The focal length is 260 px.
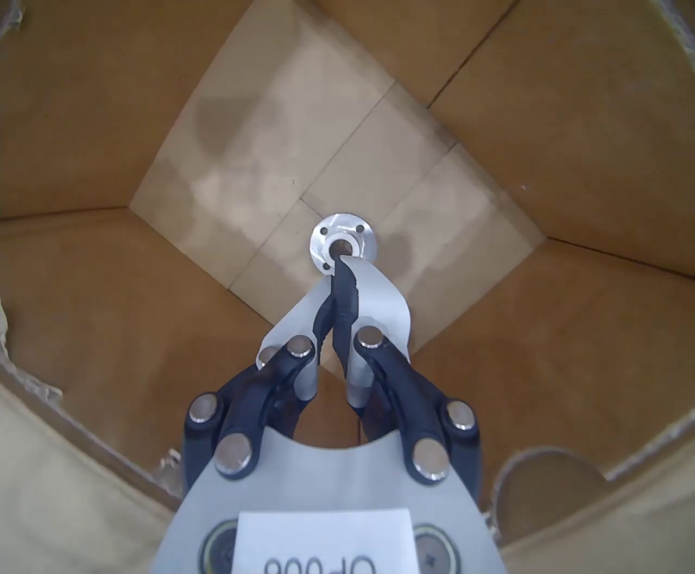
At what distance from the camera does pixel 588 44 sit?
6.4 cm

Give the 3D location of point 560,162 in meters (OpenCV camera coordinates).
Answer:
(0.111, -0.057, 0.120)

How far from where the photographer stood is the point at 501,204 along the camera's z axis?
0.656 feet

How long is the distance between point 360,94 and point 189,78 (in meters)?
0.125

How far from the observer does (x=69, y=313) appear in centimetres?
13.1

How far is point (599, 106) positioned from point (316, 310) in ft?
0.413

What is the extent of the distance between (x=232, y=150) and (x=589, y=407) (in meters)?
0.274

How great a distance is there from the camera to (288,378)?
79mm

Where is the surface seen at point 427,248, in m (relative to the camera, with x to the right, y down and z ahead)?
(0.075, -0.025, 0.216)

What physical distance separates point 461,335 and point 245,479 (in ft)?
0.665

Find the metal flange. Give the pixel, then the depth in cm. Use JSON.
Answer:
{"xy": [356, 230], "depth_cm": 21.1}

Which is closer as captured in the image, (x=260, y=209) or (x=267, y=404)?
(x=267, y=404)

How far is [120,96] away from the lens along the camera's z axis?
0.482ft

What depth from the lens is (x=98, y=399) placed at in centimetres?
11.4

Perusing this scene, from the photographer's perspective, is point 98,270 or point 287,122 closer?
point 98,270

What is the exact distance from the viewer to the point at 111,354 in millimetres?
132

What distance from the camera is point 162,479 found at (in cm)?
11.0

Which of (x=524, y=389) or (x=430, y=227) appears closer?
(x=524, y=389)
